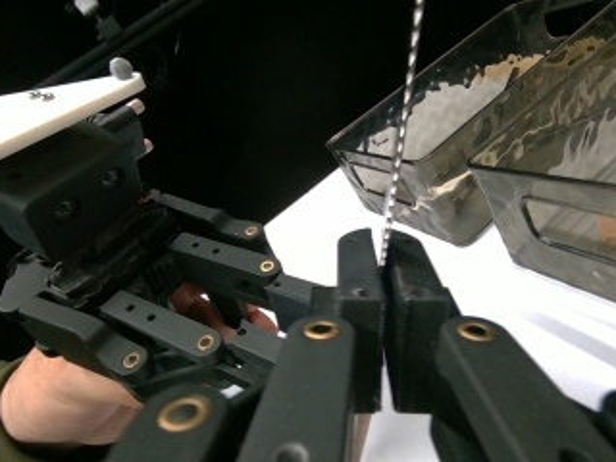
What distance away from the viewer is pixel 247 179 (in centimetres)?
108.4

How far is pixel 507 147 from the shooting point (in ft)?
0.865

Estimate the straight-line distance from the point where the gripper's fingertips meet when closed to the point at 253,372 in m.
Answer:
0.054

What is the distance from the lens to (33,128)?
5.44 inches

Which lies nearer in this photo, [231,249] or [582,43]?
[231,249]

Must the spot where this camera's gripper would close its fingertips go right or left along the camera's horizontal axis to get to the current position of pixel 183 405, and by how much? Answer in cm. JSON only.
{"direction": "left", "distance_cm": 3.2}

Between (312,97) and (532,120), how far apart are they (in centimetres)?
87.0

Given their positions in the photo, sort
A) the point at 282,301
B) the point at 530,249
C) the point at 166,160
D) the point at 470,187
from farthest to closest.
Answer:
1. the point at 166,160
2. the point at 470,187
3. the point at 530,249
4. the point at 282,301

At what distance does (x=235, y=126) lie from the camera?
1.036m

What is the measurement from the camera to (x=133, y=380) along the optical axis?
0.133 metres

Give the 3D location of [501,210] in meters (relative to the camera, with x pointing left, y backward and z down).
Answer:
(-0.106, -0.223, -0.011)

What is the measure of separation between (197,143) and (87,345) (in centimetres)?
93.9

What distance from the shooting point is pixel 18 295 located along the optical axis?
6.29 inches

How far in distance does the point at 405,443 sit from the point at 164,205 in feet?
0.533

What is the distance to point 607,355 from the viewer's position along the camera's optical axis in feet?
0.590

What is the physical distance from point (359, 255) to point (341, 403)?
0.044m

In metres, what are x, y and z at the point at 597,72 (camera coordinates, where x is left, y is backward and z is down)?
(-0.183, -0.252, -0.100)

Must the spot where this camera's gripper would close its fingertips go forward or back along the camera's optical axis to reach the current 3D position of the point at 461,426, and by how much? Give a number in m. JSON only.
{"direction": "back", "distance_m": 0.048}

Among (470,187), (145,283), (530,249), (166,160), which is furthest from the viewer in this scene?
(166,160)

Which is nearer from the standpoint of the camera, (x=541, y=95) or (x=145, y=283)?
(x=145, y=283)

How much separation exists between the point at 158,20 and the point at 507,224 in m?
0.913

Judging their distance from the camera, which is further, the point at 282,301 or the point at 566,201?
the point at 566,201

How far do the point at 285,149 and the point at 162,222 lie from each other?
0.936 meters

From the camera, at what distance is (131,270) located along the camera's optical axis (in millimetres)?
165

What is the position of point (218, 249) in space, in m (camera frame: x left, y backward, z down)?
(0.035, -0.169, 0.007)

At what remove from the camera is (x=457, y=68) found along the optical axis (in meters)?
0.427

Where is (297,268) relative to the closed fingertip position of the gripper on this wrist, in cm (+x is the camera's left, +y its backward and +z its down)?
(2.5, -29.6, 3.0)
